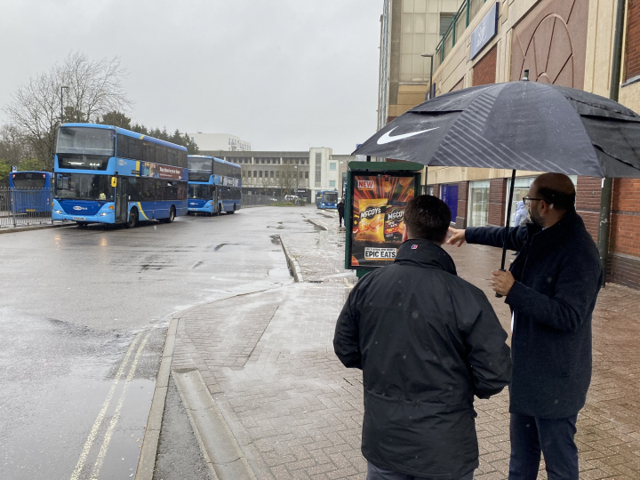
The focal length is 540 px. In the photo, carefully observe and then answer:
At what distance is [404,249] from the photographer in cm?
226

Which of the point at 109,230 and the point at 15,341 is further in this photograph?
the point at 109,230

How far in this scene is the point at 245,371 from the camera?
18.0 ft

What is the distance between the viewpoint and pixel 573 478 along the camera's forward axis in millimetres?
2679

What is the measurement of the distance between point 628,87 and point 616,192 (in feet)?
6.65

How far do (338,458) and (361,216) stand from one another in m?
5.79

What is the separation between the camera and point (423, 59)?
3971 centimetres

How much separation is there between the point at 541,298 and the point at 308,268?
10.7 metres

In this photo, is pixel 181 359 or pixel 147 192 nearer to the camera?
pixel 181 359

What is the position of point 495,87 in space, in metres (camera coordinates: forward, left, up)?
(2.86, -0.94, 0.81)

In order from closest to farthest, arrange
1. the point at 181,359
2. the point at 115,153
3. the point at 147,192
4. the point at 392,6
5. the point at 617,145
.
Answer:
the point at 617,145
the point at 181,359
the point at 115,153
the point at 147,192
the point at 392,6

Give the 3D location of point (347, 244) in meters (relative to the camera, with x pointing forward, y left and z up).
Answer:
(9.22, -0.47, -0.08)

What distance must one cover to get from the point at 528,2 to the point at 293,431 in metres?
15.8

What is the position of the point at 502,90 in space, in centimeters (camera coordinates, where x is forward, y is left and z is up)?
(278, -95, 78)

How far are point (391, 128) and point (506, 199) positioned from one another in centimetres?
1658

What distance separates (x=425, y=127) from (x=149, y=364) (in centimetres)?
445

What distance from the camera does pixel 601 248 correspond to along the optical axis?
9956 millimetres

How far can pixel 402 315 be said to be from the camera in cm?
218

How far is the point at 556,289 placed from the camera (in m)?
2.57

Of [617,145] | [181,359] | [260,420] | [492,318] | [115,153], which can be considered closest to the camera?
[492,318]

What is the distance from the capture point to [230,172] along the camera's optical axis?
152 feet

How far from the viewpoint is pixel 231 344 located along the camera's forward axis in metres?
6.42
